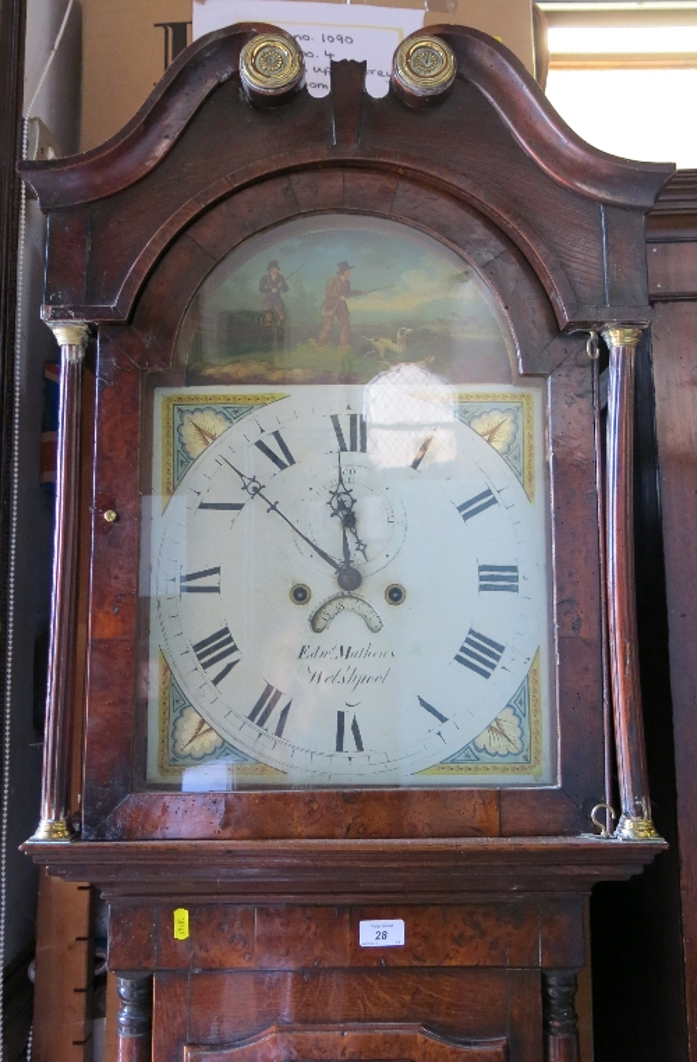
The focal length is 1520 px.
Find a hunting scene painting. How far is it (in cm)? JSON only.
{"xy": [342, 310], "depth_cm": 129.4}
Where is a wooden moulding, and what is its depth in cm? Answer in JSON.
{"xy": [346, 130], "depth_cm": 125.9}
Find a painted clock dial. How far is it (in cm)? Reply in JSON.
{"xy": [349, 583], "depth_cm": 125.9}
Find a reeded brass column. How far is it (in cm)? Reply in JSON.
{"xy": [62, 584], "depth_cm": 121.4}
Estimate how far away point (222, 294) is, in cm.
128.1
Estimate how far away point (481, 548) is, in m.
1.266
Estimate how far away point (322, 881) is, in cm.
119.4
